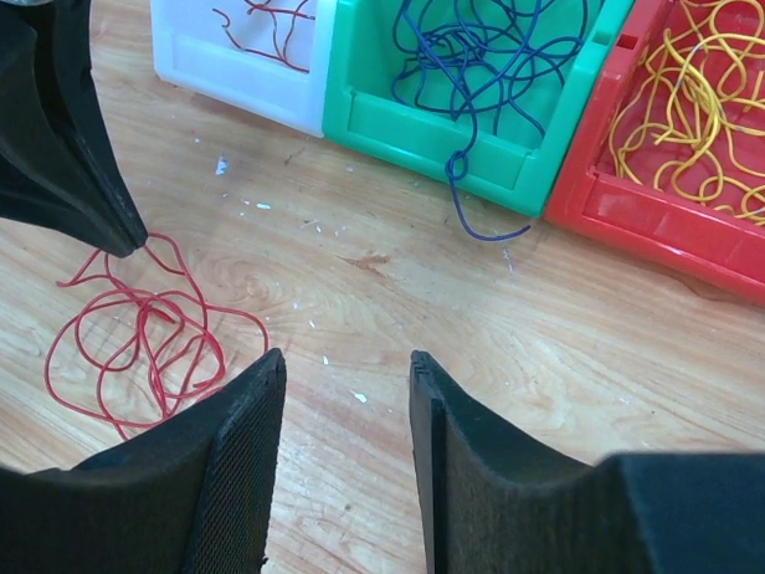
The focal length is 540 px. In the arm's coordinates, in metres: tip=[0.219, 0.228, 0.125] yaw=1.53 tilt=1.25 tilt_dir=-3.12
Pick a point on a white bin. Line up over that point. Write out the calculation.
White bin: pixel (241, 77)
Going straight down, the gripper lands at: (401, 425)
Gap right in the image ≈ -0.080 m
Gap up in the image ≈ 0.182 m
Image right, in the arm's axes = (cos(yaw), sin(yaw)) = (cos(1.53), sin(1.53)) = (0.041, 0.999)
Image up, in the arm's axes = (-sin(yaw), cos(yaw)) = (-0.999, 0.041)
Move = gap right × image right + gap up × image up = -0.080 × (0.041, 0.999) + 0.182 × (-0.999, 0.041) = (-0.185, -0.072) m
New position = tip + move = (0.219, 0.228) + (-0.185, -0.072) = (0.034, 0.156) m
Distance to move = √((-0.185)² + (-0.072)²) = 0.199 m
Lined up before moving (within 0.02 m)? 0.199 ≥ 0.02, so no
